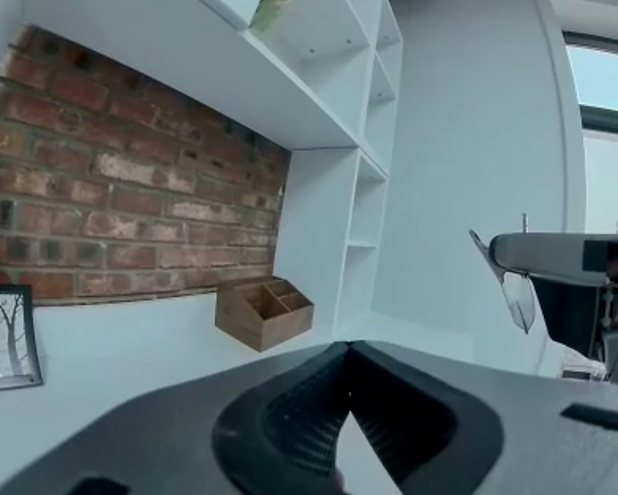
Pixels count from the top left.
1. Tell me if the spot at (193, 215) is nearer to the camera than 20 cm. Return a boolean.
false
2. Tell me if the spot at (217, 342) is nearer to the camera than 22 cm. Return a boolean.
false
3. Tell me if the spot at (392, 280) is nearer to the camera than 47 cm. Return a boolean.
false
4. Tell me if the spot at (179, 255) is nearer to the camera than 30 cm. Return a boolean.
false
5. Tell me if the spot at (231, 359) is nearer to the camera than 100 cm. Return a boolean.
true
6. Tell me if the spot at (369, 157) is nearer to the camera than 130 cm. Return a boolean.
true
